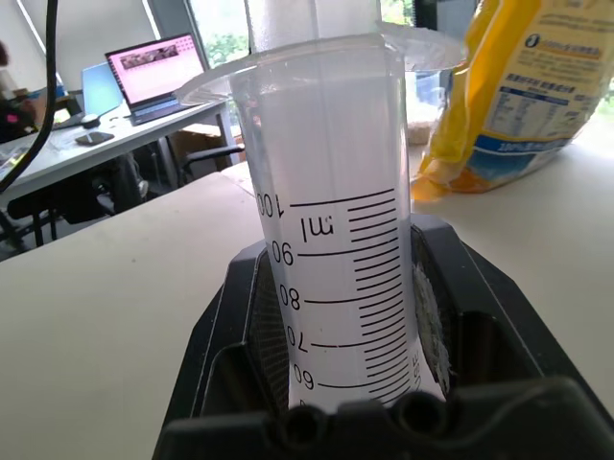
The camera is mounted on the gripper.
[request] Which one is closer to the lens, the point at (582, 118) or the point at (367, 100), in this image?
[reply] The point at (367, 100)
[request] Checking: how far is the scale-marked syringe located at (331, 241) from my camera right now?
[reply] 75 mm
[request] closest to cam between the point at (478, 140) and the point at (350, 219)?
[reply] The point at (350, 219)
